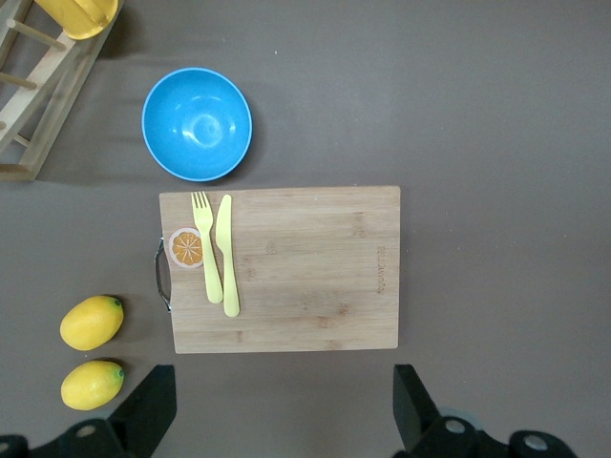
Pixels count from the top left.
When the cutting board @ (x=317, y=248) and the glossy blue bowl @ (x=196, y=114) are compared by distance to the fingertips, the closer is the cutting board.
